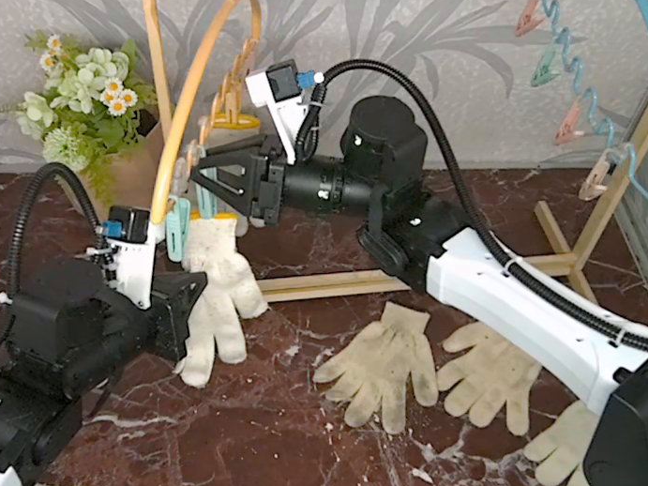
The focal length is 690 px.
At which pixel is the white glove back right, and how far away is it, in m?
(371, 372), 0.971 m
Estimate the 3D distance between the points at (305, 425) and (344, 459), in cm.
6.7
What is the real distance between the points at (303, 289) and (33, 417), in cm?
59.0
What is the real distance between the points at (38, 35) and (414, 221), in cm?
62.6
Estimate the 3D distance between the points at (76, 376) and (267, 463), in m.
0.40
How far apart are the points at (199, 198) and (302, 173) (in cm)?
11.4
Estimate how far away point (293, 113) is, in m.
0.65
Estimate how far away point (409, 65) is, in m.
1.12
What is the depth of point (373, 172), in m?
0.62
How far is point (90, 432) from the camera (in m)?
0.92
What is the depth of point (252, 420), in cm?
93.3
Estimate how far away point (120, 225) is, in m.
0.62
